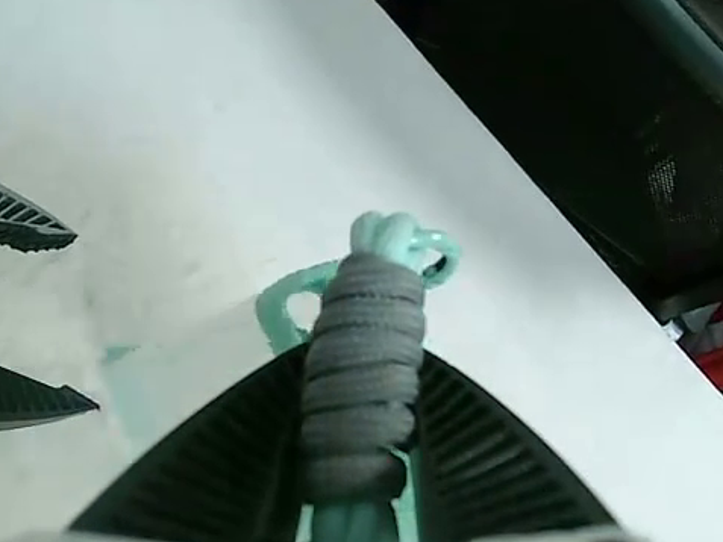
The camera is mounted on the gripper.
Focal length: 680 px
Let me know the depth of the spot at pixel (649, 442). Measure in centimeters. roughly 50 centimeters
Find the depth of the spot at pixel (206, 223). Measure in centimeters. roughly 41 centimeters
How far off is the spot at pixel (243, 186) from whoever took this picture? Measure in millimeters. roughly 431 millimeters
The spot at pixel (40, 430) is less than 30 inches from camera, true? yes
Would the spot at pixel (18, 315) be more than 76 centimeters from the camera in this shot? no
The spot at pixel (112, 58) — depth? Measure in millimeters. roughly 426 millimeters
